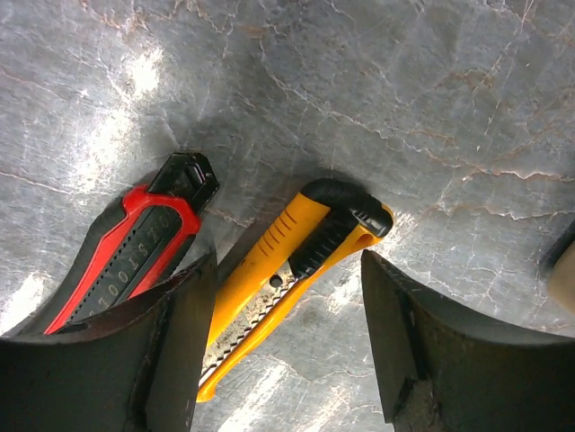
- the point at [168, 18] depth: 113 mm
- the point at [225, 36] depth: 118 mm
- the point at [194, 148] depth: 131 mm
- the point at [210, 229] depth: 146 mm
